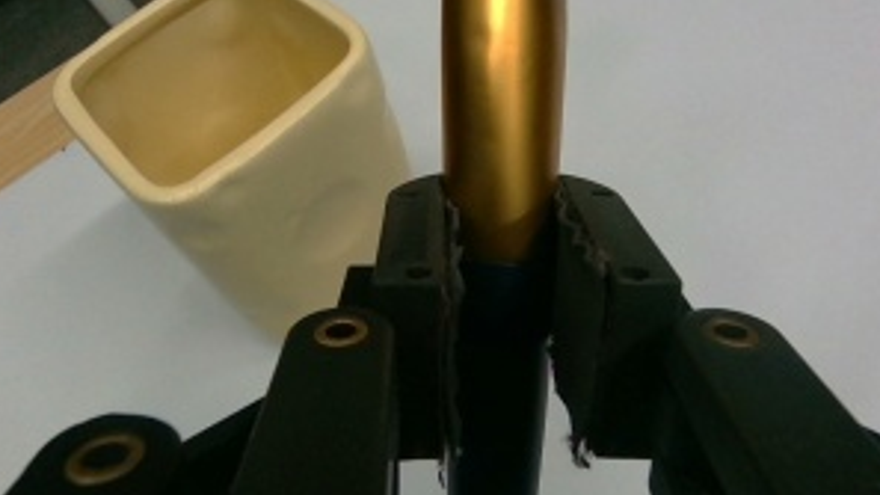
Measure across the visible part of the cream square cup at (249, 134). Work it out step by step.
Real size ≈ 8.0 cm
Edge pixels: (158, 226), (357, 27)
Size in the image = √((357 − 158)² + (226 − 27)²) = 281 px
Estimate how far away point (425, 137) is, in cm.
31.2
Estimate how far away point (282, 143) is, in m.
0.177
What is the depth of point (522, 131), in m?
0.085
